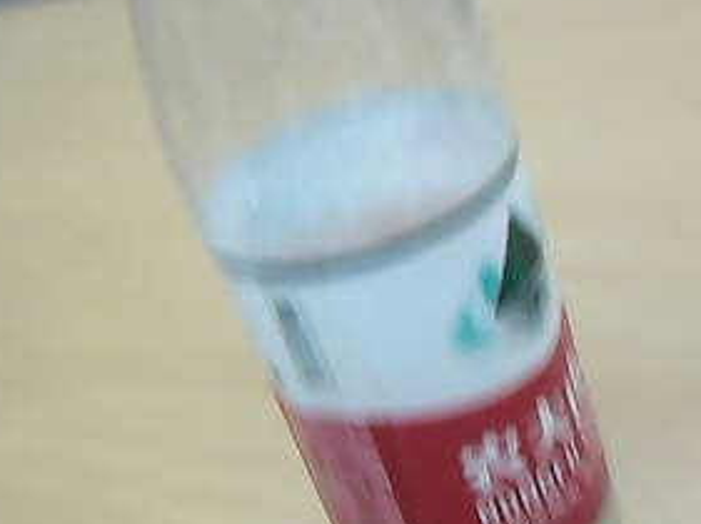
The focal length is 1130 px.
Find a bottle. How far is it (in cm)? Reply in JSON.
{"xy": [333, 116], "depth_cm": 18.6}
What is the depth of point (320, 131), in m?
0.187
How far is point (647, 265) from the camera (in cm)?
37.3
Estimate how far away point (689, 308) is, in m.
0.348
